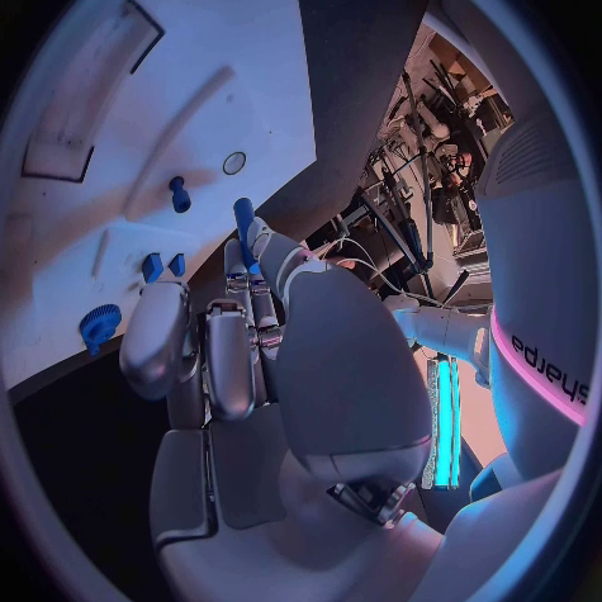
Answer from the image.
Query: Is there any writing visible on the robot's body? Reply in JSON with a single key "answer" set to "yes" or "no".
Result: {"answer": "yes"}
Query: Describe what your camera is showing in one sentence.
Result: A grey robotic hand is held by the edge of a white table with several small blue parts on it, with a robot body to the right and a cluttered area of equipment in the background.
Query: Does the camera see the point at column 426, row 323 from a shorter distance than the point at column 308, row 132?
Result: No.
Query: Say the depth of the point at column 172, row 159. I need it in centimetres. Leave out the unit.
Result: 7.9
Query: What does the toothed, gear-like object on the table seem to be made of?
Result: It seems to be made of plastic.
Query: What is the distance between the camera and the blue peg located at column 179, row 193, in centimetres? Leave out the unit.
Result: 9.3
Query: From the camera, how far is the point at column 180, row 265, in centimetres? Leave out the unit.
Result: 17.1
